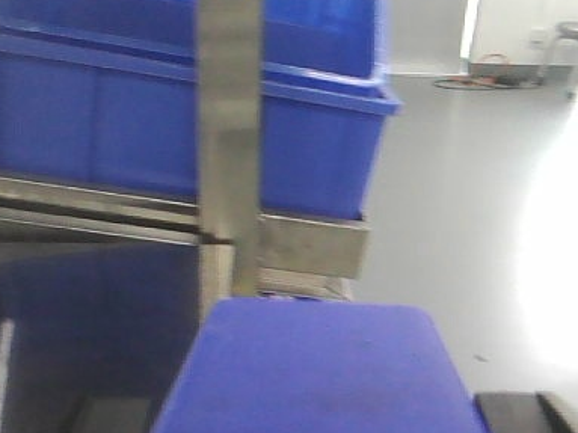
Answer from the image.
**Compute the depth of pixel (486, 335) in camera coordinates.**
195.0cm.

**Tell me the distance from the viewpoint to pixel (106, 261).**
73.3cm.

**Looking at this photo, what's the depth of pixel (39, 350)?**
57.9cm.

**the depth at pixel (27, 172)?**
80.9cm.

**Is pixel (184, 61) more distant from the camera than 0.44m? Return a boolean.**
True

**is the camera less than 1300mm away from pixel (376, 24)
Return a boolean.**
True

